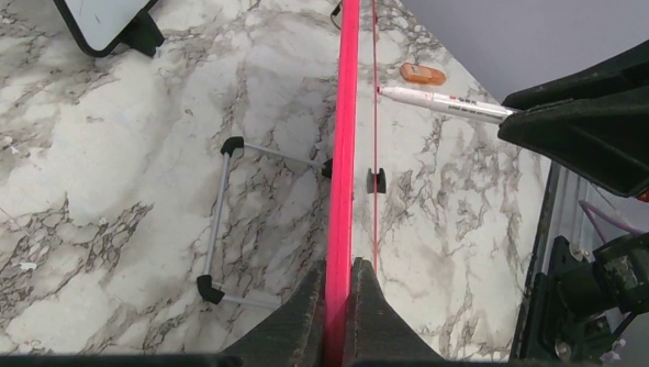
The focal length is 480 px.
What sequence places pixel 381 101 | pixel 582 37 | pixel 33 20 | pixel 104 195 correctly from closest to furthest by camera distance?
pixel 104 195 → pixel 33 20 → pixel 381 101 → pixel 582 37

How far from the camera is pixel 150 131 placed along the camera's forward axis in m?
0.413

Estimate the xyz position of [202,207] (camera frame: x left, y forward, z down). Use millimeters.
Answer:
(100, 402, 20)

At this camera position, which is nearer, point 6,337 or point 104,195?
point 6,337

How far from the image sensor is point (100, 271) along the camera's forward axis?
1.106 ft

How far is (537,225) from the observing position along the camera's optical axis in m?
0.659

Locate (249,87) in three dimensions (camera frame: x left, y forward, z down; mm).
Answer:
(74, 497, -97)

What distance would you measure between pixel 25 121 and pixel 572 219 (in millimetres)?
702

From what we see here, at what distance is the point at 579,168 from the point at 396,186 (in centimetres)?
29.1

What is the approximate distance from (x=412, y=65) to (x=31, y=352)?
0.545m

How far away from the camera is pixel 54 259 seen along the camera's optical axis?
0.326 m

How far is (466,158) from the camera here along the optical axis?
0.644m

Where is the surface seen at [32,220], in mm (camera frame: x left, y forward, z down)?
(194, 332, 25)

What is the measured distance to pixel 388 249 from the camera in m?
0.485

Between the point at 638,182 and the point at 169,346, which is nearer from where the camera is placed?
the point at 638,182

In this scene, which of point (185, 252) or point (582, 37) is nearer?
point (185, 252)

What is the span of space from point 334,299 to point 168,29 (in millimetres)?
438

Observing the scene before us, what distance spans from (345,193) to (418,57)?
2.061ft

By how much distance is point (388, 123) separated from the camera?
0.590 meters

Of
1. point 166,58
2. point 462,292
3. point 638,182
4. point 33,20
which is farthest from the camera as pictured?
point 462,292

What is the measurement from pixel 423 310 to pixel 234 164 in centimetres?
23.4

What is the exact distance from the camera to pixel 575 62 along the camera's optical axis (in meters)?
0.720

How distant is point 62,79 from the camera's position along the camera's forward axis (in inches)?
15.57
